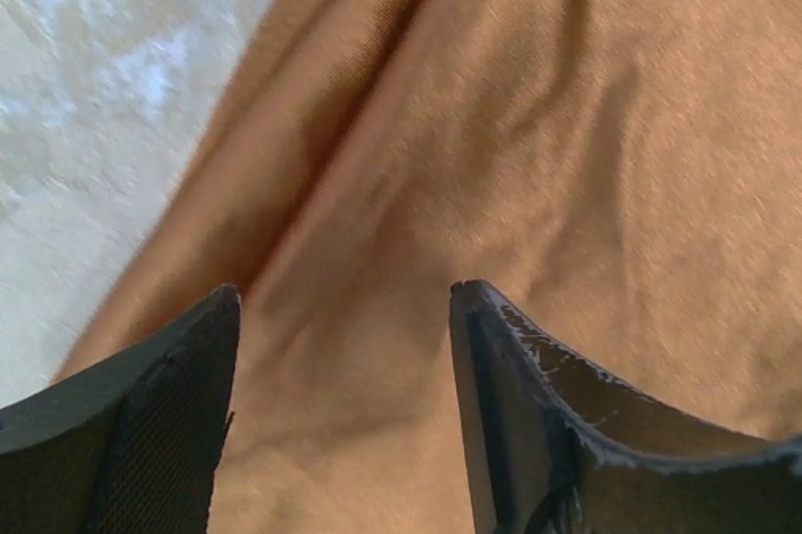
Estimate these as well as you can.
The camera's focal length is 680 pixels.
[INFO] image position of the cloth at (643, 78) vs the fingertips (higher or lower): higher
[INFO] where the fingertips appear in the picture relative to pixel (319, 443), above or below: above
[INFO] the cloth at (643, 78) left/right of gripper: right
